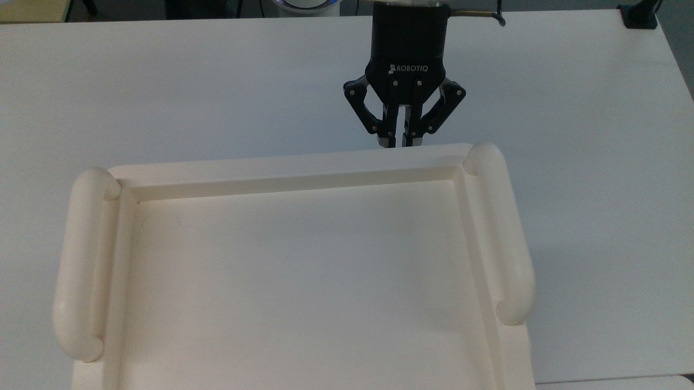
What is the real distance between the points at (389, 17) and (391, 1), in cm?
1.6
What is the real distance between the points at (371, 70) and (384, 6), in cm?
6.3
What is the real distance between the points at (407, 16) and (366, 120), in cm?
11.5
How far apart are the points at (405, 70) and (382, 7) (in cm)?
6.7
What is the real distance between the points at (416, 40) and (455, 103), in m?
0.090
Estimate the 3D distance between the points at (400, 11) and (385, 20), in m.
0.019
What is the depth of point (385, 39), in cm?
46.8
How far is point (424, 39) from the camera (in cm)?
46.1
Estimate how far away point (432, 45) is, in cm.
46.6
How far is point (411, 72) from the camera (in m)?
0.498
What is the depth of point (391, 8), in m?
0.456
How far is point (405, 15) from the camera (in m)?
0.450
